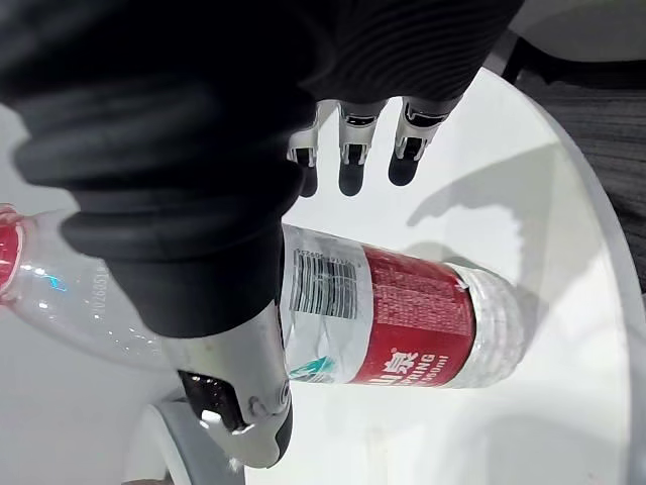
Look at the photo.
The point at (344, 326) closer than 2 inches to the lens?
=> No.
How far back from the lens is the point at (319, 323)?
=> Somewhere near 4.3 inches.
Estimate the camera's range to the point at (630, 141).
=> It's roughly 21.7 inches from the lens.
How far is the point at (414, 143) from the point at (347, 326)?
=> I'd say 3.5 inches.
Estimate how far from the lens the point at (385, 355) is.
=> It's 4.8 inches away.
